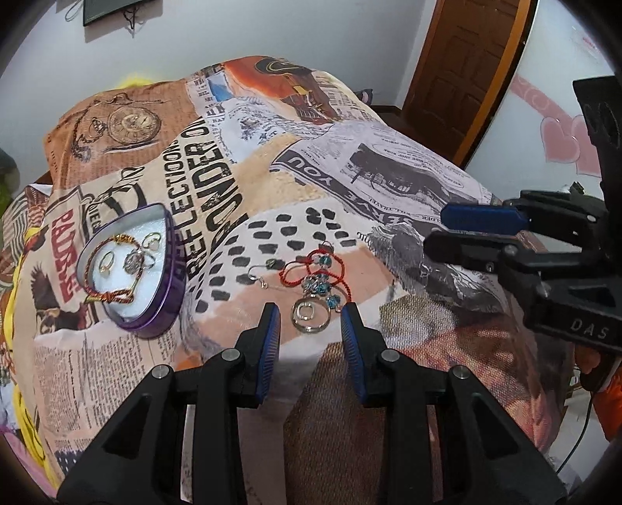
(1) How far is the purple tin at (155, 310) from me, looking through this camera?
Solution: ~12.7 cm
(2) How far into the scene is the spot at (460, 75), counting from the camera?
Solution: ~114.7 cm
(3) When you look at this photo, can you tell me which of the two, the spot at (414, 340) or the spot at (316, 168), is positioned farther away from the camera that took it?
Solution: The spot at (316, 168)
(4) From the camera's viewpoint, is the spot at (147, 89) closer in than the spot at (507, 221)?
Solution: No
(5) How far is the spot at (475, 87) from me, looking through this camera?
Solution: ~109.3 cm
(6) Could you estimate how far the spot at (420, 142) is from the camera?
Solution: ~165.6 cm
